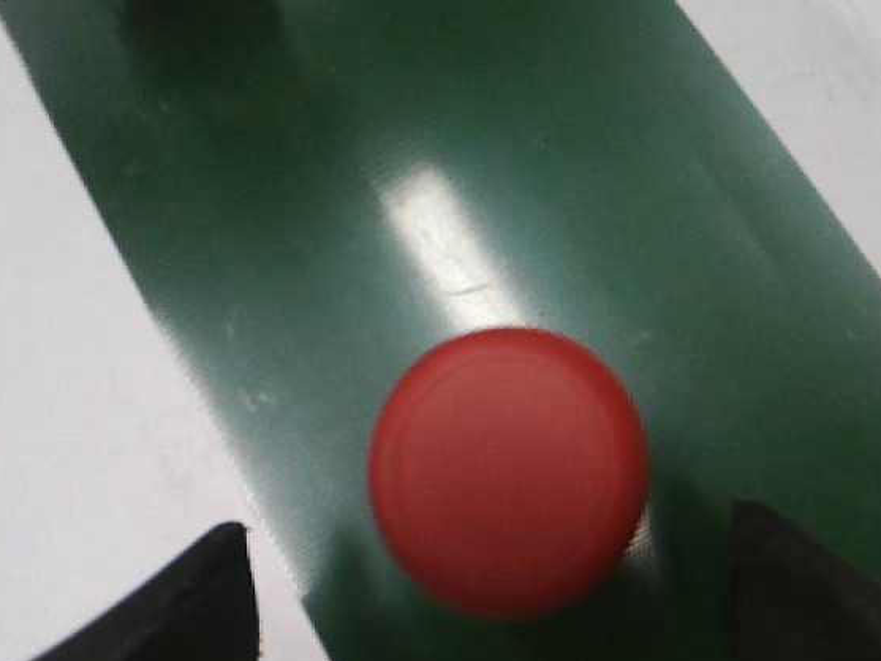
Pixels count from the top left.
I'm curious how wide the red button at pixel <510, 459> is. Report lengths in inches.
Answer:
Around 1.6in across.
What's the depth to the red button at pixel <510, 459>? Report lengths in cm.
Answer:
I'd say 10.8cm.
